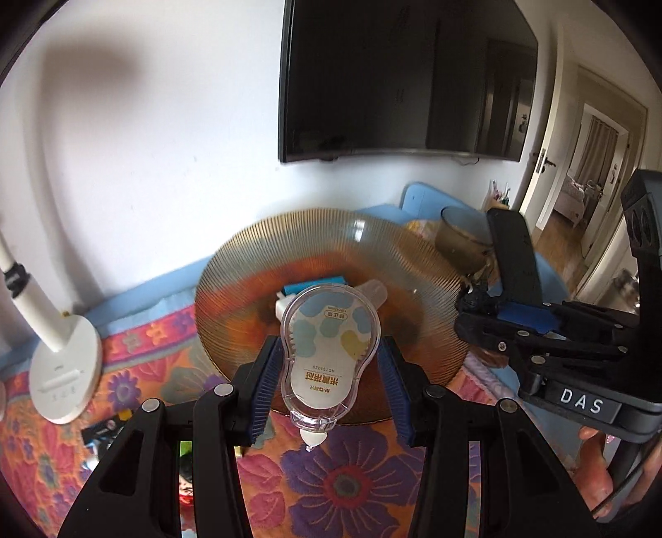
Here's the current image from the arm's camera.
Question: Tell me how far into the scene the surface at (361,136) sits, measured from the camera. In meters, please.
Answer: It's 0.277 meters away.

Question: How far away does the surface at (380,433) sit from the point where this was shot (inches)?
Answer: Approximately 7.6 inches.

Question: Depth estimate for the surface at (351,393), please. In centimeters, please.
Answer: Roughly 10.4 centimeters from the viewpoint.

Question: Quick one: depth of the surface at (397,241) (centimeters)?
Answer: Its depth is about 31.8 centimeters.

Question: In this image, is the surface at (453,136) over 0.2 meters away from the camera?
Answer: Yes.

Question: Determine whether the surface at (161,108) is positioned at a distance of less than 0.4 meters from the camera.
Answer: Yes.

